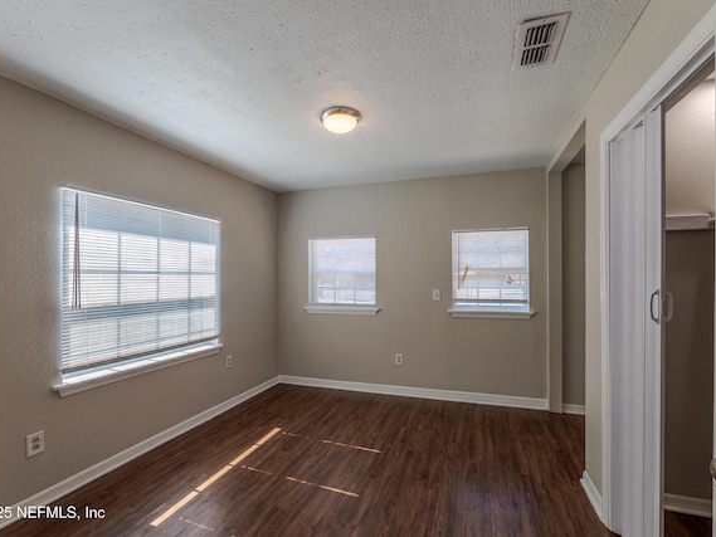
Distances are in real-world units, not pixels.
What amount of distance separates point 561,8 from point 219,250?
3.18 m

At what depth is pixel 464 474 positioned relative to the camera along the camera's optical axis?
7.20 ft

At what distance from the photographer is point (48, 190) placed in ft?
6.65

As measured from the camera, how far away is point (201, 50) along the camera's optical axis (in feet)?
5.27

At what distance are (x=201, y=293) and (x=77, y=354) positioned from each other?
1099 millimetres

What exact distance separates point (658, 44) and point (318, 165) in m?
2.57

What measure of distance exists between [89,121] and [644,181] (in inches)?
129

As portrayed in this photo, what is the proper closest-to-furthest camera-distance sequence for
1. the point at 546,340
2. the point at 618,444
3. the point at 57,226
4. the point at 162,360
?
the point at 618,444 → the point at 57,226 → the point at 162,360 → the point at 546,340

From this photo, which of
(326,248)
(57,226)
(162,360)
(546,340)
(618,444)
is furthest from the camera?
(326,248)

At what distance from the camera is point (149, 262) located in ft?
8.81

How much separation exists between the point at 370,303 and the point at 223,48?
112 inches

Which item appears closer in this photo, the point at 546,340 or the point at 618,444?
the point at 618,444

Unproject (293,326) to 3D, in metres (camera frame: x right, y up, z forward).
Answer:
(-0.81, -0.74, 4.15)

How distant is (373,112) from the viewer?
2.19 meters

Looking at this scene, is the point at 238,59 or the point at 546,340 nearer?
the point at 238,59

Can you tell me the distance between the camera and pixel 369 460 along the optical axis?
2.38 metres

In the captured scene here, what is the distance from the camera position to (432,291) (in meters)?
3.58

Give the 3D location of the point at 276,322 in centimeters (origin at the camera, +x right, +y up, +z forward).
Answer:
(-105, -70, 420)

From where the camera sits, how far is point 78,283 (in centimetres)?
218

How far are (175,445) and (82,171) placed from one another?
2.15 m

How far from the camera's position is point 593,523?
5.62ft

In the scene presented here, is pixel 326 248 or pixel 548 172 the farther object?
pixel 326 248

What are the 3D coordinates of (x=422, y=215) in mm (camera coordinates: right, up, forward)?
(740, 603, 3646)
